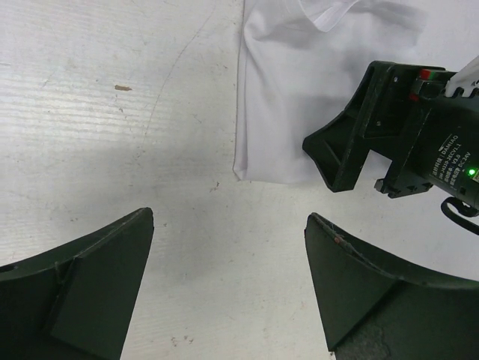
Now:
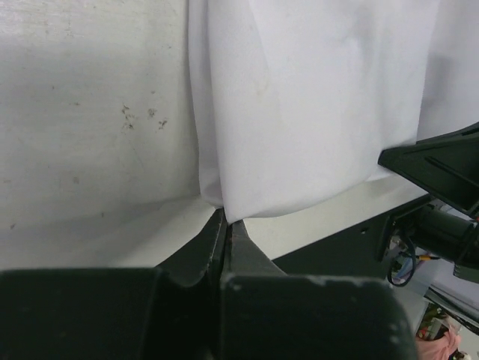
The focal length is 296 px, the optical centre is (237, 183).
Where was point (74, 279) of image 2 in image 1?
on the gripper
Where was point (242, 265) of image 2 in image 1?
on the gripper
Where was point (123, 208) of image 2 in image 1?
out of view
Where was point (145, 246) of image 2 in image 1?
out of view
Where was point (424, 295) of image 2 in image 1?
out of view
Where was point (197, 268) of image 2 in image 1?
on the gripper
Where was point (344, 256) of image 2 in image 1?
out of view
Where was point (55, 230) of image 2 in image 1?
out of view
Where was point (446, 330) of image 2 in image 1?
out of view
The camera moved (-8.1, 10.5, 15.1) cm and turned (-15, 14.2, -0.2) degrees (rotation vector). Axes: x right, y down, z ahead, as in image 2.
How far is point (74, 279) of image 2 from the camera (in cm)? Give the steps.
Match in image 1: it moves with the camera, so can't triangulate
Depth by eye ~ 3.3 cm
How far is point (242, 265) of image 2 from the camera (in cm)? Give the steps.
Match in image 1: it moves with the camera, so can't triangulate
Depth by eye ~ 8.1 cm
